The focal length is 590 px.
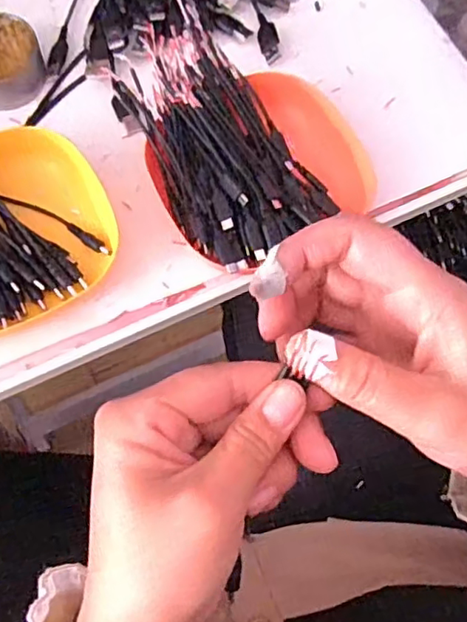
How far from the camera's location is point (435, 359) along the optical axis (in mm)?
224

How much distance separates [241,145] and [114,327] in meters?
0.147

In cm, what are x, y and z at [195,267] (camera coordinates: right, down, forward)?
(-2.6, -2.9, 40.5)

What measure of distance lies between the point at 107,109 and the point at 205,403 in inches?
12.18

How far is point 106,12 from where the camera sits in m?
0.467

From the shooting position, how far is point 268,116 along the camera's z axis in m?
0.434

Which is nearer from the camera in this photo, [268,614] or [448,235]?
[268,614]

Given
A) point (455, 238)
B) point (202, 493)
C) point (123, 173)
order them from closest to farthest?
point (202, 493) < point (123, 173) < point (455, 238)

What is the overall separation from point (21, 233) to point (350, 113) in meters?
0.256

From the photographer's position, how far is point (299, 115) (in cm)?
43.2

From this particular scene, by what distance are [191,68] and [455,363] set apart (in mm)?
288

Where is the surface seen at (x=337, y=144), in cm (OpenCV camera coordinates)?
(7.0, -11.2, 42.2)

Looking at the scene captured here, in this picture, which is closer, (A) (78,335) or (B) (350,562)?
(B) (350,562)

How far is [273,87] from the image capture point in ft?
1.435

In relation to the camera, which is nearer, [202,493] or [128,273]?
[202,493]

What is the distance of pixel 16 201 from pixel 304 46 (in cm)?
25.1

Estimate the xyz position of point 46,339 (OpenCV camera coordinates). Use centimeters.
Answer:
(-12.2, 1.9, 37.5)

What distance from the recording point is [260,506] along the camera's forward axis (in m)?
0.222

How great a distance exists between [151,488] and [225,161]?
0.832ft

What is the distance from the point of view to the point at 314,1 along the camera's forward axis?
1.640 ft

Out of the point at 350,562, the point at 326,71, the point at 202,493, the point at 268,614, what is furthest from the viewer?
the point at 326,71

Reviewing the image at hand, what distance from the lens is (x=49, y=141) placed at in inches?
16.33

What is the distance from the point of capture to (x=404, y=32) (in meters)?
0.490
